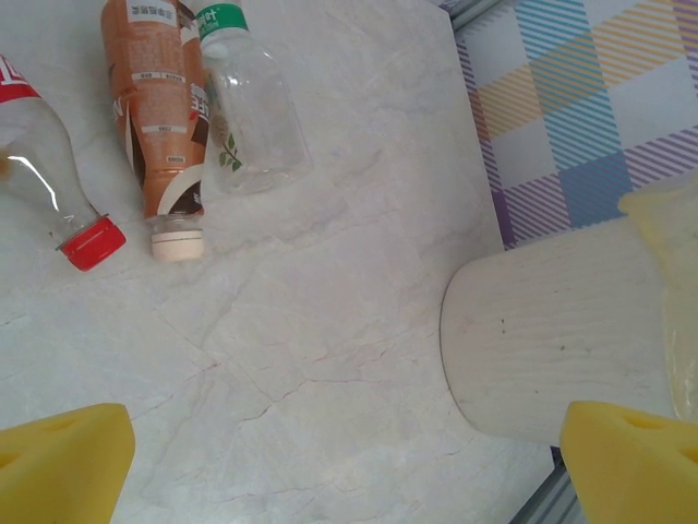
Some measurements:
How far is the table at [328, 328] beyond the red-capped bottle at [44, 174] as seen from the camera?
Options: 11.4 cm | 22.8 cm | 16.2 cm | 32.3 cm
16.2 cm
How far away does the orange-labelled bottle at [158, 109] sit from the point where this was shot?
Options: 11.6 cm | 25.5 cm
25.5 cm
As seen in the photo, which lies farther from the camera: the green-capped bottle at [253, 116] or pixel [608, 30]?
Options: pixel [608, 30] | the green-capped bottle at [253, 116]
pixel [608, 30]
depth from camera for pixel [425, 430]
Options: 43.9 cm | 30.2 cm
43.9 cm
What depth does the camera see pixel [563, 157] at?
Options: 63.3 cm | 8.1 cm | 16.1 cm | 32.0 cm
63.3 cm
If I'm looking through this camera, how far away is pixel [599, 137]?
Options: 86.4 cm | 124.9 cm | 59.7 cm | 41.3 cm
59.7 cm
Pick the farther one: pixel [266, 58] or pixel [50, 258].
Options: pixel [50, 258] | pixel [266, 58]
pixel [266, 58]
